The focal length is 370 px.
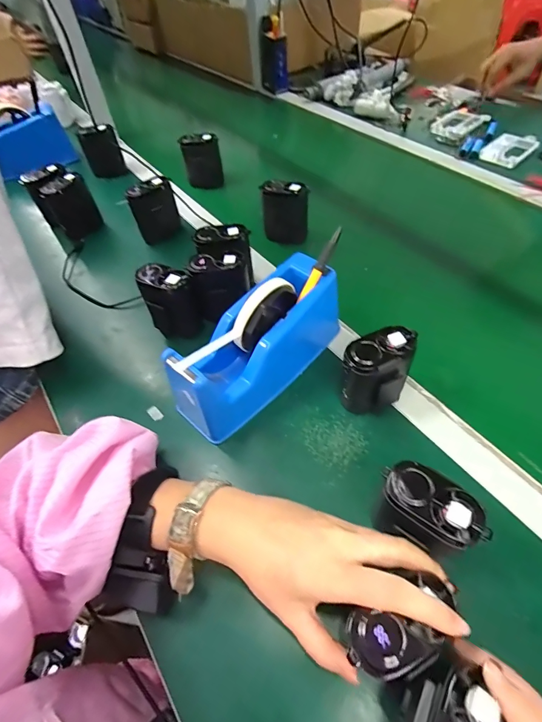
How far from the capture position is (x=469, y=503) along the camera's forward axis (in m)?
0.250

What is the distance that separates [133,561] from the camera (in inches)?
11.22

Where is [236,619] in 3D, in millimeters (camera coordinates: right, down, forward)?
(-27, 203, 293)

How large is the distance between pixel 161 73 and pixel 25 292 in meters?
1.590

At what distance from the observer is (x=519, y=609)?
279mm

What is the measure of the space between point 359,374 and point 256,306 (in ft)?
0.373

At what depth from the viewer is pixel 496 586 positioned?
0.285m

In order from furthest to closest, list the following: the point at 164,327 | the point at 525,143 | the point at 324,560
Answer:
the point at 525,143 > the point at 164,327 > the point at 324,560

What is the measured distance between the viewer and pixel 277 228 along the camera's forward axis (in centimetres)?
57.9

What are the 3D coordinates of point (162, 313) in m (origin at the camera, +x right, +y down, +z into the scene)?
(-0.130, -0.057, 0.450)

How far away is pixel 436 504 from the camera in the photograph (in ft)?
0.841

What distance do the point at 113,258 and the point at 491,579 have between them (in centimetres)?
68.4

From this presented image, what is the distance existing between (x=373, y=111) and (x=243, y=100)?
0.512 metres

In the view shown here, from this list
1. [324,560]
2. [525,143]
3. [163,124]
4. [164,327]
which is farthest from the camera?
[163,124]

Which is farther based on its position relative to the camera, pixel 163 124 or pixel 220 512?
pixel 163 124

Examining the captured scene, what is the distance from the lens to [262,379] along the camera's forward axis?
376 millimetres

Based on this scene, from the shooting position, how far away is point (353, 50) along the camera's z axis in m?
1.027

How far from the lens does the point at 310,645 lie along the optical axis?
0.236 m

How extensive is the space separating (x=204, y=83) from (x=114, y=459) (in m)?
1.476

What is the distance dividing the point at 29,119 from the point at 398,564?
101.1 cm

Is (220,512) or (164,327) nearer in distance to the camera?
(220,512)

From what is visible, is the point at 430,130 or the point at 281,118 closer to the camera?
the point at 430,130

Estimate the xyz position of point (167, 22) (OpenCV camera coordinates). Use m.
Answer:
(-0.356, -1.168, 1.289)
